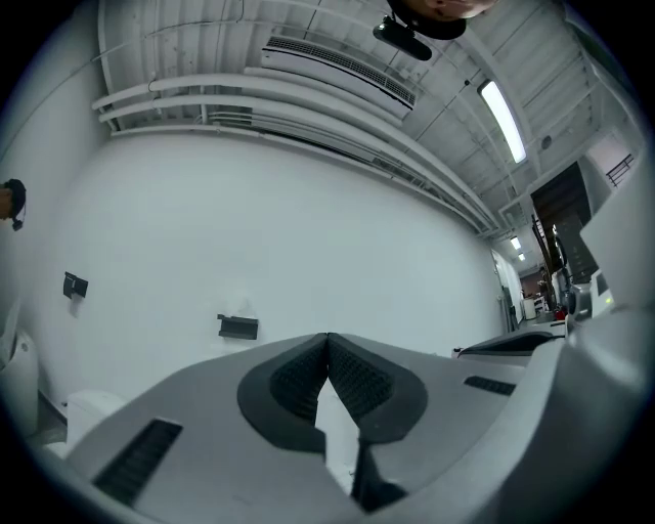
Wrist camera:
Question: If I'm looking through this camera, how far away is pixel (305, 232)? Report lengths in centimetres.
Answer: 95.0 cm

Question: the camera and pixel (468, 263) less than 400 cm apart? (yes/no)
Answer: yes

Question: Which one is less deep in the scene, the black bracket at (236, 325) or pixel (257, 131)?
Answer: the black bracket at (236, 325)

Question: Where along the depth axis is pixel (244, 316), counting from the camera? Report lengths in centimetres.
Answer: 59.6 cm

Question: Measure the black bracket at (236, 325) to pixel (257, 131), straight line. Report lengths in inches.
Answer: 58.7 in

